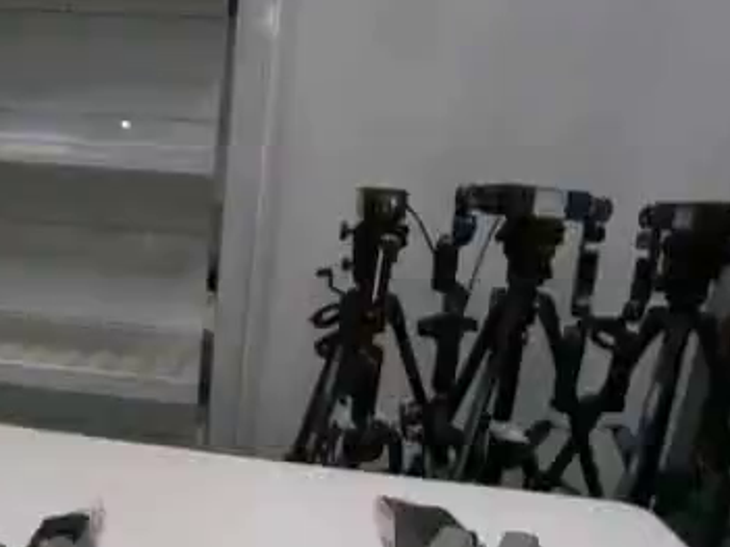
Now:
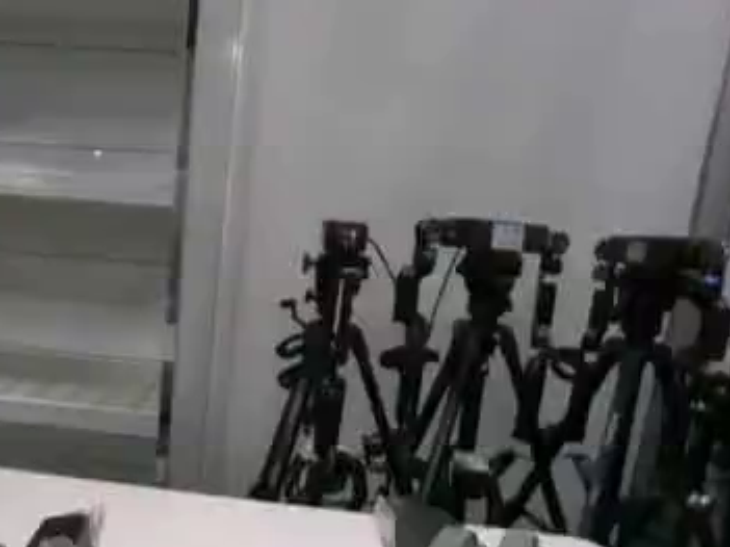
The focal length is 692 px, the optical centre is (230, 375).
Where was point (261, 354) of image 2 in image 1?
[295, 322]
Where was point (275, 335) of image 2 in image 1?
[311, 304]
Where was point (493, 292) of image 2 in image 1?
[533, 260]
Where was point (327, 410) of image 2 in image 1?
[363, 379]
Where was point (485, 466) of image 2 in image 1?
[522, 436]
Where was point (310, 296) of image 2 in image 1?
[347, 265]
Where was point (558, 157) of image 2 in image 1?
[601, 121]
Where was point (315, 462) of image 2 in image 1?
[351, 430]
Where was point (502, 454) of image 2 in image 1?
[538, 424]
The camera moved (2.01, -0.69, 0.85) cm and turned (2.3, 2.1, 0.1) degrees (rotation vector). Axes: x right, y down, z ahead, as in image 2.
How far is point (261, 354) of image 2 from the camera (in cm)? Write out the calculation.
Same point in image 1: (295, 322)
Lens distortion: small
Without the rotation = (295, 322) rotated by (-2.3, -2.1, -0.1) degrees = (269, 350)
Disparity in x = 269 - 261 = 8 px, too small to triangulate
Estimated depth ≈ 159.9 cm
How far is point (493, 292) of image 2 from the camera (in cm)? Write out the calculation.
Same point in image 1: (533, 260)
Lens distortion: small
Without the rotation = (533, 260) rotated by (-2.3, -2.1, -0.1) degrees = (501, 289)
Disparity in x = 501 - 493 = 8 px, too small to triangulate
Estimated depth ≈ 116.3 cm
